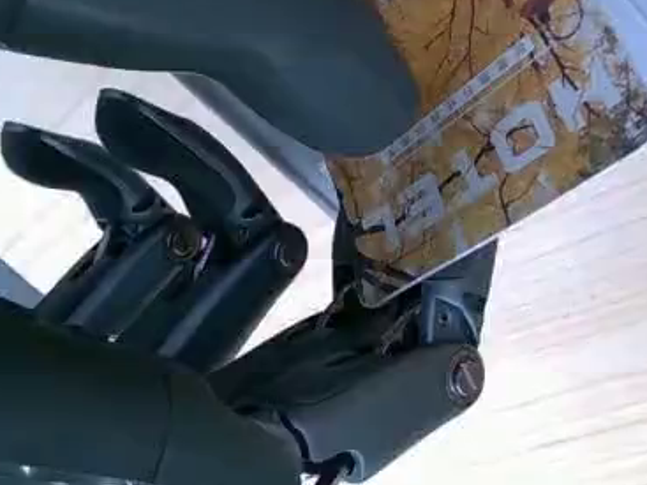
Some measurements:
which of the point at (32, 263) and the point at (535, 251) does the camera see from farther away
the point at (32, 263)
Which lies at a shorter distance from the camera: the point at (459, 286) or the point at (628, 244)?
the point at (459, 286)
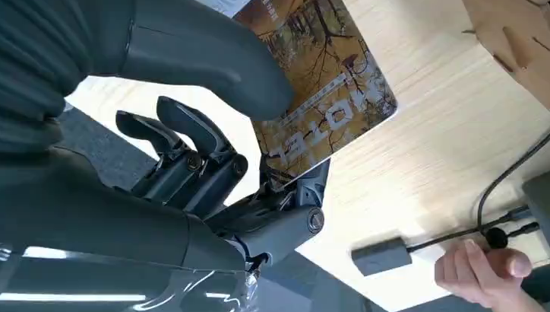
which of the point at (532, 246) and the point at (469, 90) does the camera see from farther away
the point at (532, 246)
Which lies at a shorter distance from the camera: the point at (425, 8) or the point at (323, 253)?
the point at (425, 8)
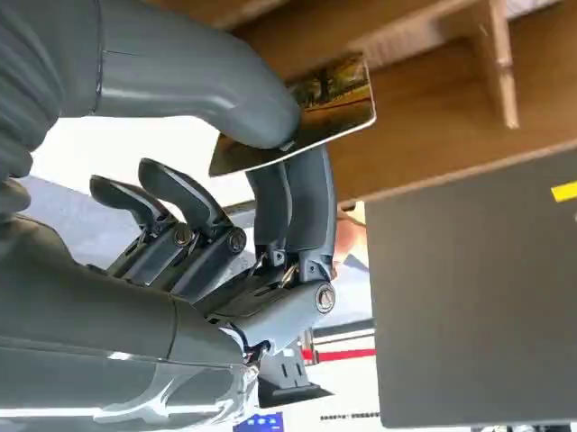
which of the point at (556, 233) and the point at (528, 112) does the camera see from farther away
the point at (556, 233)
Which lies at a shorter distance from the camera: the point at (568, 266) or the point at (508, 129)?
the point at (508, 129)
